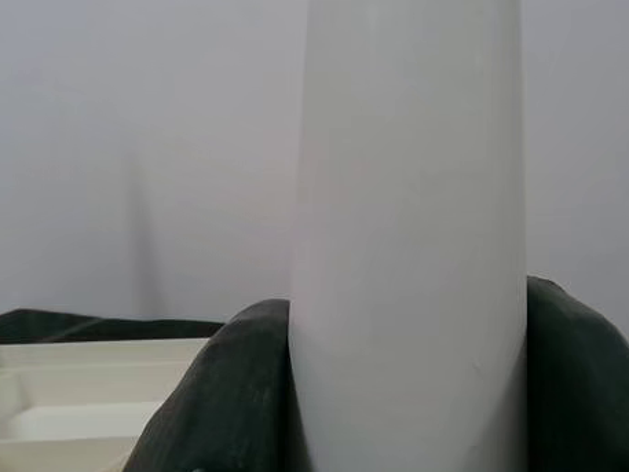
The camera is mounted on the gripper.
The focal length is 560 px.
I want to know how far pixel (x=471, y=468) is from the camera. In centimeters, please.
Depth: 6.6 cm.
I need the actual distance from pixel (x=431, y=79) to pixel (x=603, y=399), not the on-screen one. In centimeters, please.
Estimated: 4.3 cm.
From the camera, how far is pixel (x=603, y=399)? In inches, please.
It's roughly 2.3 in from the lens.
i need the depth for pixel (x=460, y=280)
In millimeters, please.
Around 68 mm.
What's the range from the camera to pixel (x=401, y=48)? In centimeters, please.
7.0 cm or so.
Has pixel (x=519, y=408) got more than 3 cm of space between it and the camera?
Yes
